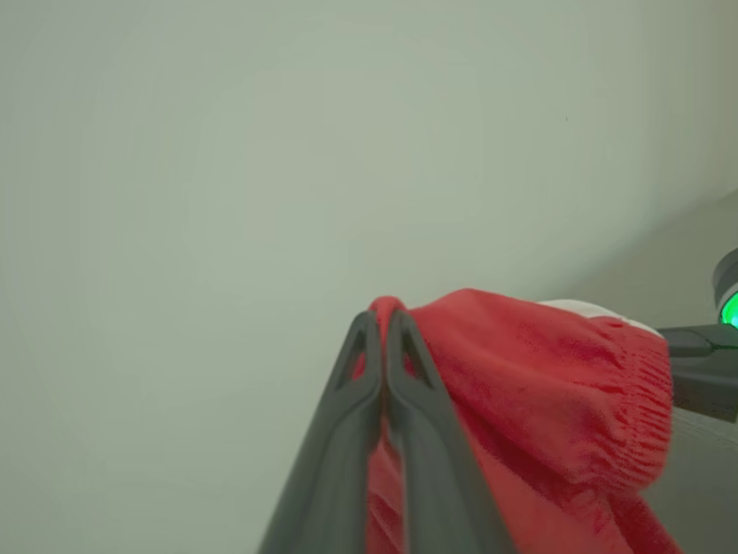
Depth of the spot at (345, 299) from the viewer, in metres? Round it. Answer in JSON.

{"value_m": 0.61}

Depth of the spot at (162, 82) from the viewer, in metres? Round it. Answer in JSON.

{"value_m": 0.44}

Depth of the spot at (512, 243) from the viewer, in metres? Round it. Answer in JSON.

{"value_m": 0.76}

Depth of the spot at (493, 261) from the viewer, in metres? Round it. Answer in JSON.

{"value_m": 0.74}

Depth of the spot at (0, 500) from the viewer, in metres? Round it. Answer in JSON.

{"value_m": 0.45}

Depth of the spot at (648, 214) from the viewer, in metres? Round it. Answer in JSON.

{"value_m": 0.97}

